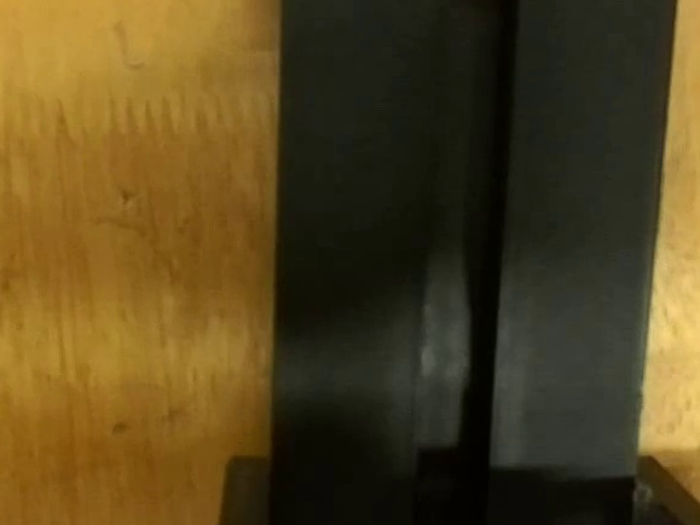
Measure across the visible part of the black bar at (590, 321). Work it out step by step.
True size ≈ 2.4 cm
Endpoints: (498, 314), (646, 326)
Size in pixels = √((646 - 498)² + (326 - 314)²) = 148 px
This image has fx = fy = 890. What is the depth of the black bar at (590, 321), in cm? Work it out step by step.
Distance from the camera = focal length · true size / size in pixels = 890 · 2.4 / 148 = 14.4 cm
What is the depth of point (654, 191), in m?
0.142
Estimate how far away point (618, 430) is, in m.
0.148
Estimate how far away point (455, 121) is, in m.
0.148
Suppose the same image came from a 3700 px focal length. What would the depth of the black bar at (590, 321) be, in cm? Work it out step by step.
Distance from the camera = focal length · true size / size in pixels = 3700 · 2.4 / 148 = 60.0 cm
